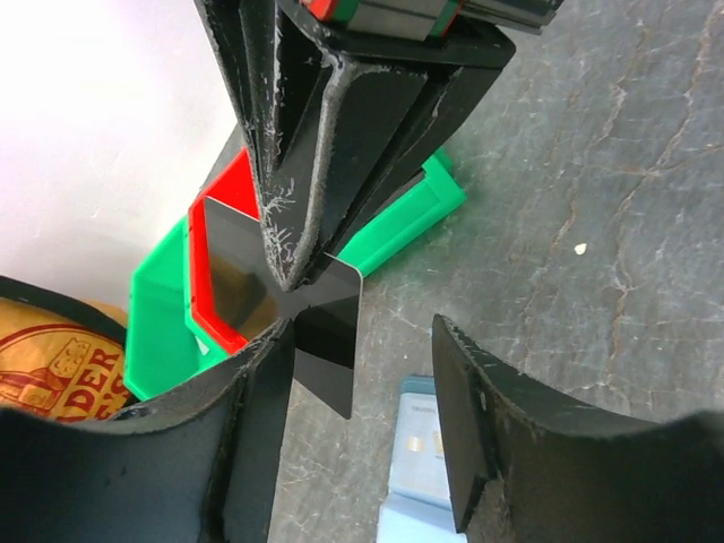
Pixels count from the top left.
Guess how far the surface at (682, 42) is from the lens.
=> It's 26.2cm away.
Can you see whether the surface at (379, 184) or the surface at (459, 53) is farther from the camera?
=> The surface at (379, 184) is farther.
Depth-wise, the surface at (706, 224) or the surface at (289, 95): which comes first?
=> The surface at (289, 95) is nearer the lens.
